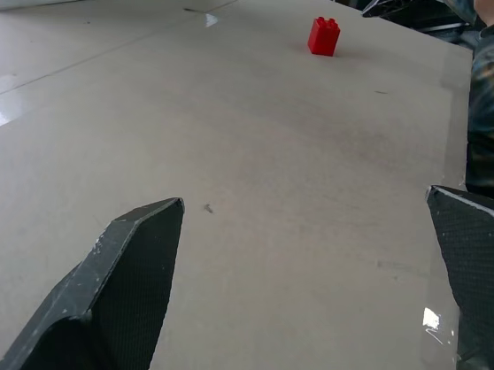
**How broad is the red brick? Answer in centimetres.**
Somewhere near 3.9 cm.

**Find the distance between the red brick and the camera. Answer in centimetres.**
The red brick sits about 44.9 cm away.

